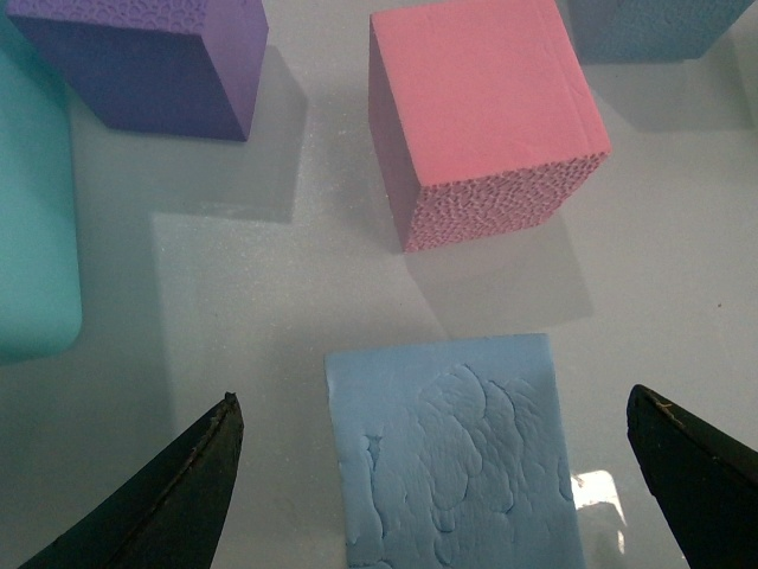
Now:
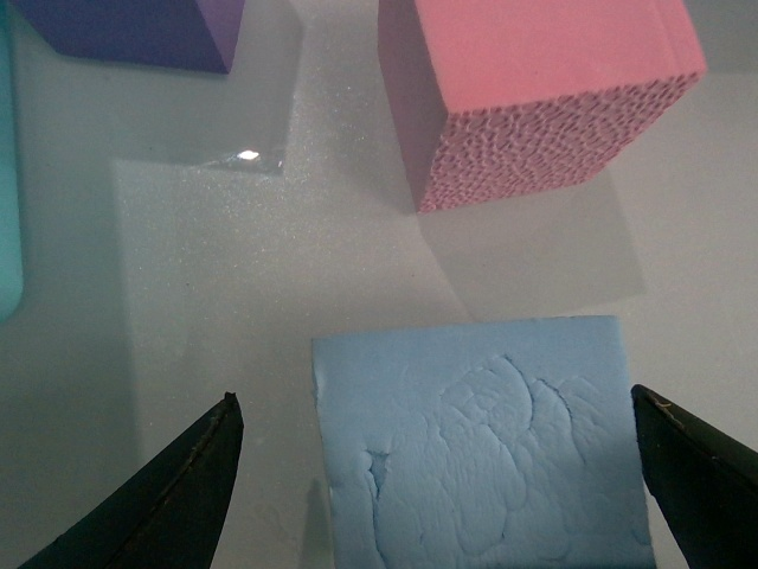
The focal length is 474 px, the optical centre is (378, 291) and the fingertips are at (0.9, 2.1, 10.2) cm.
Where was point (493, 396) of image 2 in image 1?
[457, 394]
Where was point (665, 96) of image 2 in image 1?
[585, 167]
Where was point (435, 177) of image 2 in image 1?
[415, 227]
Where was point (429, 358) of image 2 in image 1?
[410, 367]
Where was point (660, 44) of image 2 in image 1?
[577, 131]
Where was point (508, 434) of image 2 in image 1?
[468, 421]
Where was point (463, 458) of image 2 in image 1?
[436, 439]
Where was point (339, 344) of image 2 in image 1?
[344, 357]
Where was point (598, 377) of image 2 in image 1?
[533, 378]
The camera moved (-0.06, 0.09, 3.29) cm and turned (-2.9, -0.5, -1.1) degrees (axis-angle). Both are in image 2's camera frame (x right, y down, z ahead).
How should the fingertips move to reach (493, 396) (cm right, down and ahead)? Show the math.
In image 1: (457, 394)
Lens distortion: small
Without the rotation = (457, 394) rotated by (2.9, 0.5, 1.1) degrees = (459, 371)
Shift in x = 459 − 493 = -34 px
Pixels from centre = 459 − 378 = 81 px
Depth = (focal length × move right − pixels from centre × move ahead) / shift = (474 × (-0.06) − 81 × 3.29) / (-34) = (-28.44 − 266.49) / (-34) = -294.93 / (-34) = 8.7 cm
Right of the camera = (x − centre x) × depth / focal length = (493 − 378) × 8.7 / 474 = 2.1 cm
Down from the camera = (y − centre y) × depth / focal length = (396 − 291) × 8.7 / 474 = 1.9 cm
From the fingertips = (right, down, depth) − fingertips = (2.1, 1.9, 8.7) − (0.9, 2.1, 10.2) = (1.2, -0.2, -1.5) cm
Between the fingers? yes
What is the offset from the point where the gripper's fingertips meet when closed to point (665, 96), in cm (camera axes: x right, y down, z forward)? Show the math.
In image 1: (585, 167)
Lens distortion: small
Without the rotation = (585, 167) rotated by (2.9, 0.5, 1.1) degrees = (596, 145)
Shift in x = 596 − 665 = -69 px
Pixels from centre = 596 − 378 = 218 px
Depth = (focal length × move right − pixels from centre × move ahead) / shift = (474 × (-0.06) − 218 × 3.29) / (-69) = (-28.44 − 717.22) / (-69) = -745.66 / (-69) = 10.8 cm
Right of the camera = (x − centre x) × depth / focal length = (665 − 378) × 10.8 / 474 = 6.5 cm
Down from the camera = (y − centre y) × depth / focal length = (96 − 291) × 10.8 / 474 = -4.4 cm
From the fingertips = (right, down, depth) − fingertips = (6.5, -4.4, 10.8) − (0.9, 2.1, 10.2) = (5.6, -6.5, 0.6) cm
Between the fingers? no
